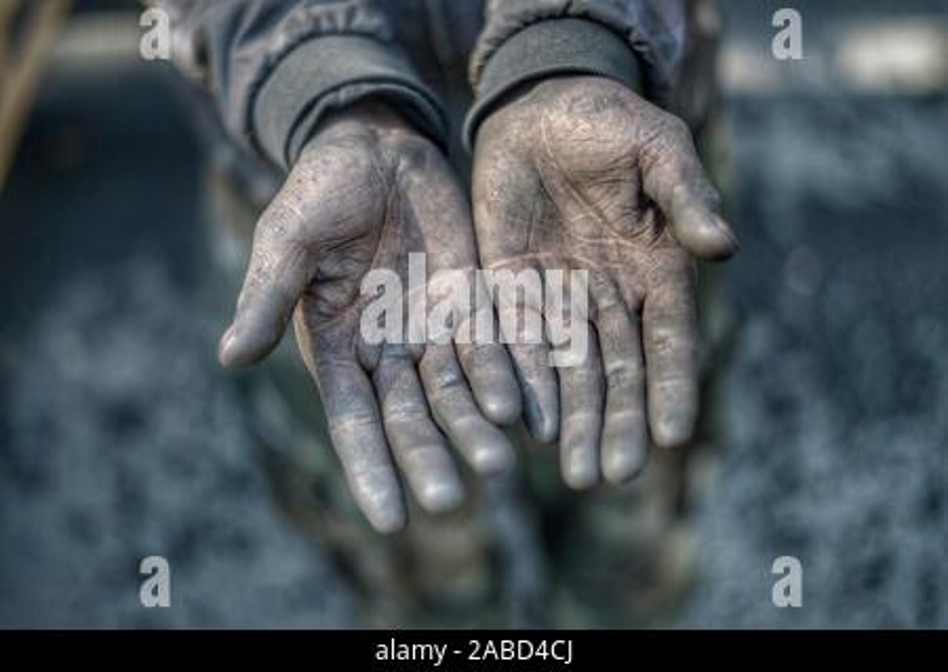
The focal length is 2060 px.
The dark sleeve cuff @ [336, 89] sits 951 millimeters from the camera.
